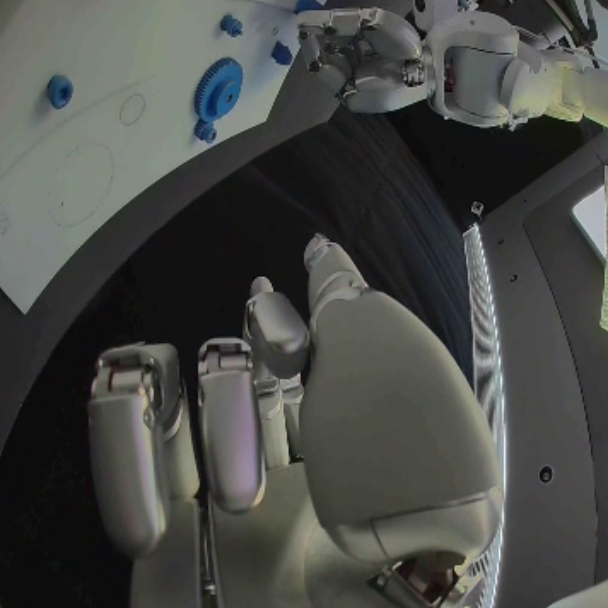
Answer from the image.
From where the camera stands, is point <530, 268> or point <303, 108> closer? point <303, 108>
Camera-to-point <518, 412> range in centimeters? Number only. 87.9
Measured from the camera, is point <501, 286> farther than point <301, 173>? yes
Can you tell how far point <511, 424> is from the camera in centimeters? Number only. 87.6
